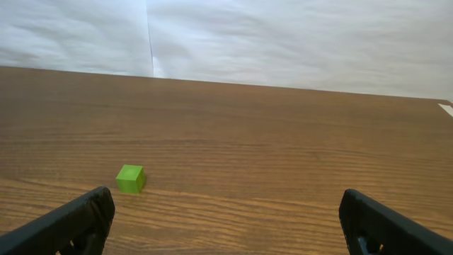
Is the green cube more than 1.8 cm wide, edge to edge?
1. Yes 2. No
1

